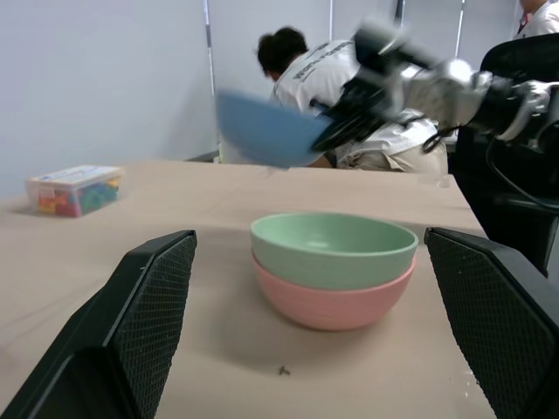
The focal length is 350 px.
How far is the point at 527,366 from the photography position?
0.062m

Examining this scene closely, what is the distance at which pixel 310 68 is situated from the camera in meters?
1.108

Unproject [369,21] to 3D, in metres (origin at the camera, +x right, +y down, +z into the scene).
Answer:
(0.087, -0.189, 0.340)

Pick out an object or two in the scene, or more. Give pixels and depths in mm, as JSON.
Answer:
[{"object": "person", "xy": [315, 74], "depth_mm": 1094}]

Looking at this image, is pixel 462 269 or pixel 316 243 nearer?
pixel 462 269

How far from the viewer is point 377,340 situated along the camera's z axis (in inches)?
10.44

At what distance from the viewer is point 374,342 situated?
0.861 ft

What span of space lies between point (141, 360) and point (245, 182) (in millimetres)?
655

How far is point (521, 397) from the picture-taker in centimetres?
6.3

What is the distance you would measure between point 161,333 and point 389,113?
1.145 ft

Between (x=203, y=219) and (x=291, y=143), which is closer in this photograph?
(x=291, y=143)

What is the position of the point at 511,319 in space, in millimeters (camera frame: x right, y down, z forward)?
(44, 21, 66)

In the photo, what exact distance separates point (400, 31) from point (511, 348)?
0.357m

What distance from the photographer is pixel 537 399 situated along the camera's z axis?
6.1cm

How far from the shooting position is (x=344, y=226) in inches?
13.38

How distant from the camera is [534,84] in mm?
360

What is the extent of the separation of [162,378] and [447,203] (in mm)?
579
